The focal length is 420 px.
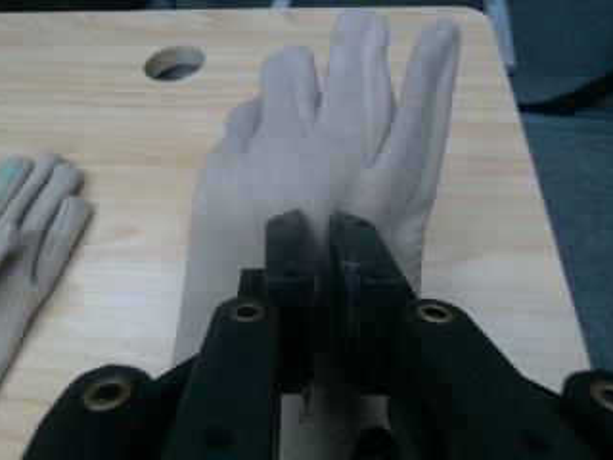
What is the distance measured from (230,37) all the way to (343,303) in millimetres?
329

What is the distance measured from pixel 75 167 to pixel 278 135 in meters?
0.176

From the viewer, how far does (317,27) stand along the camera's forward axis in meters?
0.351

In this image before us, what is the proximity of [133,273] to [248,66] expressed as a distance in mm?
191

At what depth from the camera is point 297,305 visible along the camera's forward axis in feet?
0.252

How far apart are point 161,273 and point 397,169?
0.142 m

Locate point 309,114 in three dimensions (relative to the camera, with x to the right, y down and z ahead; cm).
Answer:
(0.1, -4.0, 14.4)

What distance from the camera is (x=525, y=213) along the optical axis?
0.766 feet

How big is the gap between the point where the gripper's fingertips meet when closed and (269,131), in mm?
49

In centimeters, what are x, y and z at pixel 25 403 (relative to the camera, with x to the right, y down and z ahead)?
(-12.7, 7.9, 17.8)

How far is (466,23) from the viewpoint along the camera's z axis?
1.138 ft

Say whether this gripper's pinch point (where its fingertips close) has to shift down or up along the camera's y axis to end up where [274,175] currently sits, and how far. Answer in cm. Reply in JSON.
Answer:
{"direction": "up", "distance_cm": 2.3}

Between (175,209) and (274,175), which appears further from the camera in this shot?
(175,209)

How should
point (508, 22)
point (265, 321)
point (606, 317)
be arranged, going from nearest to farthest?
point (265, 321)
point (606, 317)
point (508, 22)

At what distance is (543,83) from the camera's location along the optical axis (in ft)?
4.118

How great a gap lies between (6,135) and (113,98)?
81 mm

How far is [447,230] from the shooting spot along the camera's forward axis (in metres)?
0.228

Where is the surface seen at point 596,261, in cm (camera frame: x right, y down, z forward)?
(61.0, 6.7, 92.3)

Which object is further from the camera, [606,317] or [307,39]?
[606,317]

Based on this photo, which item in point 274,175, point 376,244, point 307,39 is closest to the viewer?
point 376,244

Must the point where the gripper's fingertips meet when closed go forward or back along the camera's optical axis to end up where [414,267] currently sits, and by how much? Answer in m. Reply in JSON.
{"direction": "forward", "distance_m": 0.018}

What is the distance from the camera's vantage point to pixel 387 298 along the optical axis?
0.076 m

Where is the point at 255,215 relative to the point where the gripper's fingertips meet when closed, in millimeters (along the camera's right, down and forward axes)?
(-15, -11, 7)

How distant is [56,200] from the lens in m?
0.229

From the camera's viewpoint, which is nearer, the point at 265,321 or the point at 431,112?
the point at 265,321

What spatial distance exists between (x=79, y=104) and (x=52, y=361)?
20.3cm

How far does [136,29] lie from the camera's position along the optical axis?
1.193ft
